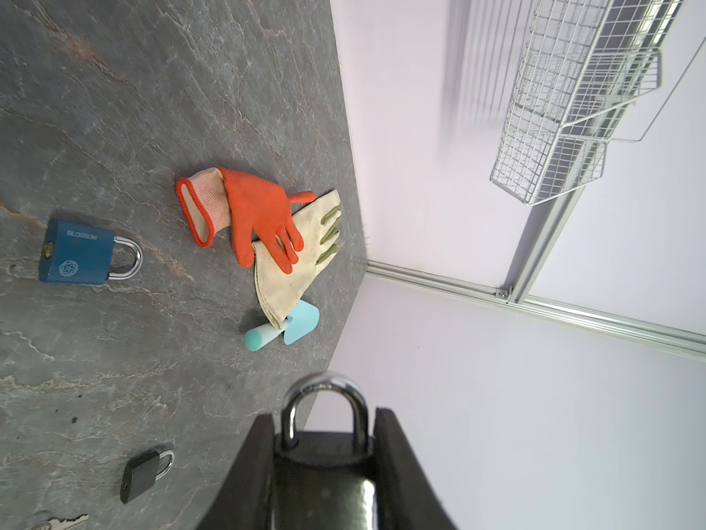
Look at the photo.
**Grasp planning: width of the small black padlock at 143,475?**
3.5 cm

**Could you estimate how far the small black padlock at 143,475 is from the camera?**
27.9 cm

